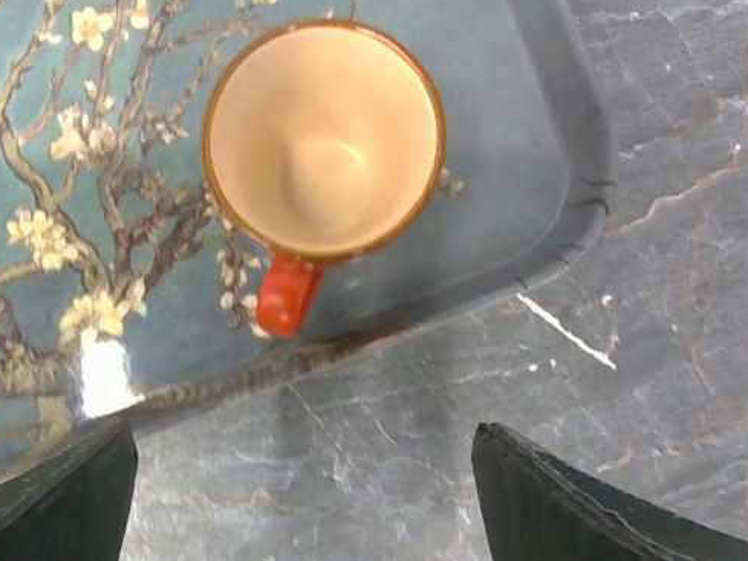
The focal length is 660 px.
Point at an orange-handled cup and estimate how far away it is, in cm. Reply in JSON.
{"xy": [323, 115], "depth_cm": 17.3}
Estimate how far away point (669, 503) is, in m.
0.226
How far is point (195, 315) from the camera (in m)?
0.231
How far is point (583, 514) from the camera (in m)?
0.091
